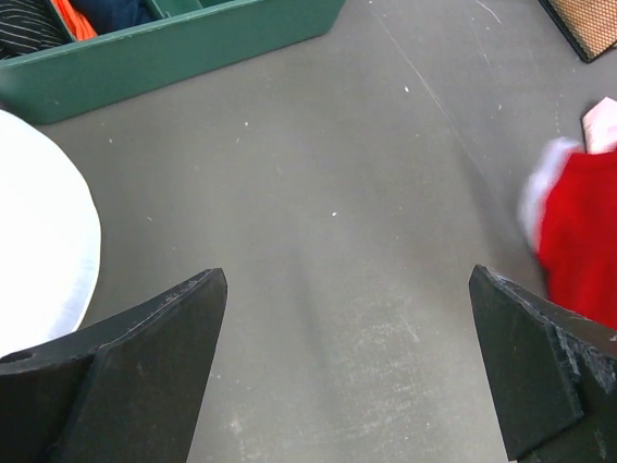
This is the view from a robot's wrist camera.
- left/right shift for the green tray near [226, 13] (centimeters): left 8.6
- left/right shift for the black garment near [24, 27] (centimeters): left 19.8
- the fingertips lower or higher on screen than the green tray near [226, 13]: lower
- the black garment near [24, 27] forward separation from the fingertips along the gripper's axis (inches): 6.8
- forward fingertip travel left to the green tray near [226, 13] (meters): 0.225
